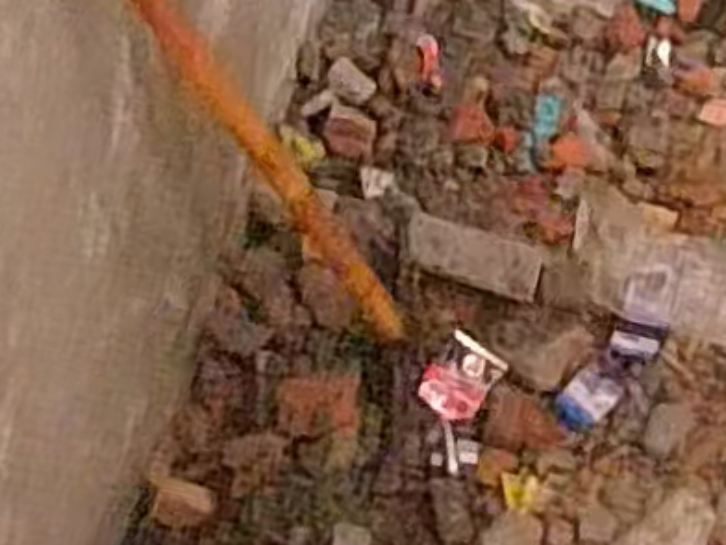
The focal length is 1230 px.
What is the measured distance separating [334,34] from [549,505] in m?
0.839

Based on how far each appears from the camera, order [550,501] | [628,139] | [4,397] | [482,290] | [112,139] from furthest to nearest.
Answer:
[628,139] → [482,290] → [550,501] → [112,139] → [4,397]

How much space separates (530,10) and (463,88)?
0.216 m

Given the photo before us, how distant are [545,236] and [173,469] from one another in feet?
2.075

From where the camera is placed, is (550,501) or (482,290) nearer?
(550,501)

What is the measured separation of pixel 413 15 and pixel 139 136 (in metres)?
0.797

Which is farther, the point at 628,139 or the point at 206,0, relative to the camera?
the point at 628,139

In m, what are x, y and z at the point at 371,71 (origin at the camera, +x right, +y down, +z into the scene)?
(0.014, -0.321, 1.940)

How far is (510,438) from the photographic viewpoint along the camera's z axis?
1.649m

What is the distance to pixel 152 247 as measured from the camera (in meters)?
1.447

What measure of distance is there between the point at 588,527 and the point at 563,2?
0.932 metres

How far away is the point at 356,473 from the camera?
1627 millimetres

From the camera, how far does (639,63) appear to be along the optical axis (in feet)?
6.648

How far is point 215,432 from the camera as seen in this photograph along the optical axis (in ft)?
5.473

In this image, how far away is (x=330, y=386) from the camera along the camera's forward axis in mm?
1692

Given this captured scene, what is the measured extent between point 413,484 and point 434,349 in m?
0.200

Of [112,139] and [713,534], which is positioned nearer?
[112,139]

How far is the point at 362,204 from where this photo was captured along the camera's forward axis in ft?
5.774

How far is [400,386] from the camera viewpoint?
5.539 ft

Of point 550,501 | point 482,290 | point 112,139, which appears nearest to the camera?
point 112,139

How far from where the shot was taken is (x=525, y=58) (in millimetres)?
2009

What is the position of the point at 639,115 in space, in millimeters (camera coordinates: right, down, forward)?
(451, -255, 1972)

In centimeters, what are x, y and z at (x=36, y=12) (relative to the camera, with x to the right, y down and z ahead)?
(-27.2, -21.7, 101.9)
